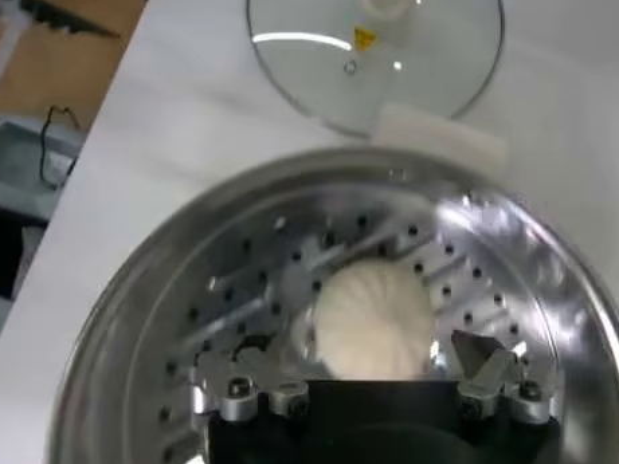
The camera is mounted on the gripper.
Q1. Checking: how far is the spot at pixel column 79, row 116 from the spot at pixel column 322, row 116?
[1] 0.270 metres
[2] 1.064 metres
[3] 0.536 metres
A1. [2]

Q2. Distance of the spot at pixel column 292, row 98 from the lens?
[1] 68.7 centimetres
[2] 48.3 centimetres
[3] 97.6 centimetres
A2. [2]

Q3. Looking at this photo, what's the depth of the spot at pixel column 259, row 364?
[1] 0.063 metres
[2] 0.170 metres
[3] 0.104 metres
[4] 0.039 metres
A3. [2]

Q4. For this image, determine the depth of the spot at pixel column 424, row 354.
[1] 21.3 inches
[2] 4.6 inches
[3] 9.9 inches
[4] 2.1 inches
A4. [3]

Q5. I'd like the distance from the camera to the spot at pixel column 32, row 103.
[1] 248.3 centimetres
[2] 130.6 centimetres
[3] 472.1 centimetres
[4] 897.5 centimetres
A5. [2]

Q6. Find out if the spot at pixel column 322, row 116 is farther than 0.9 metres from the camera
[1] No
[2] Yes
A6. [1]

